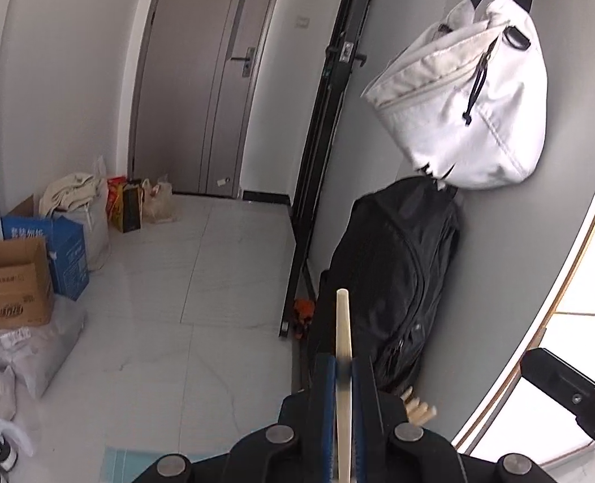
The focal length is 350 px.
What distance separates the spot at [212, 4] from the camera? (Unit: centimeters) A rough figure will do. 189 cm.
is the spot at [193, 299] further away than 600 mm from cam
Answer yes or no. Yes.
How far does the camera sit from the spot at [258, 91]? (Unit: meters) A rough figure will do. 2.20 m.
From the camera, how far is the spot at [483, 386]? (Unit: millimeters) 408 mm.
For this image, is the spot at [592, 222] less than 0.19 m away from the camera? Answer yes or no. No.
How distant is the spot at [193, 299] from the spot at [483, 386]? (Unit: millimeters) 1173 mm.
